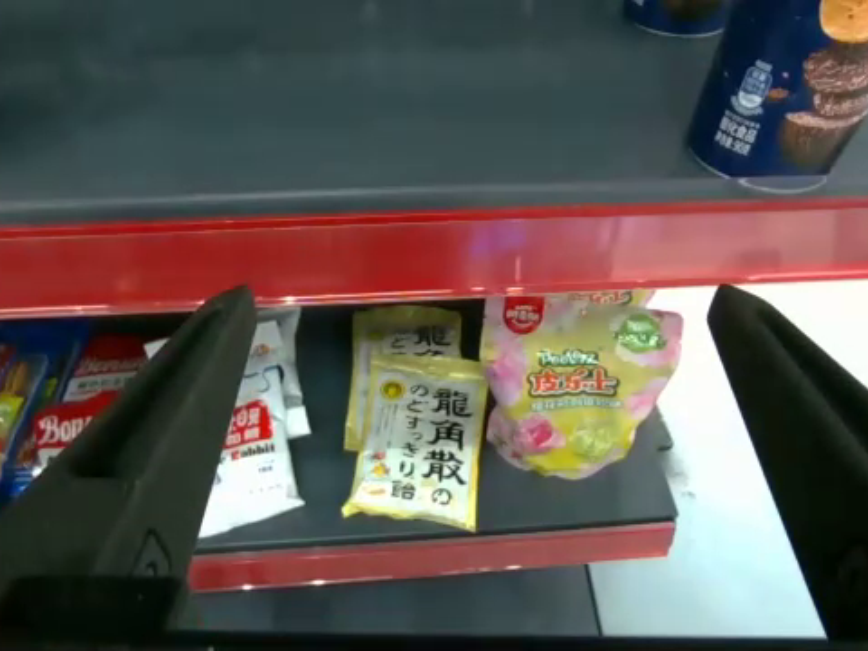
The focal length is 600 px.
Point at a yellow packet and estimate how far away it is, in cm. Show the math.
Location: (418, 463)
Edges: (408, 518), (427, 356)
Apparent span = √((427 - 408)² + (518 - 356)²) = 163 px
Physical span ≈ 18.0 cm
Distance from the camera = focal length · physical span / apparent span = 600 · 18.0 / 163 = 66.3 cm
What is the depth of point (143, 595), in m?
0.061
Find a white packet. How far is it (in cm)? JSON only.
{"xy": [252, 490], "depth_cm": 59.2}
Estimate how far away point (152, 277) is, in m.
0.244
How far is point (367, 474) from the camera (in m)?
0.599
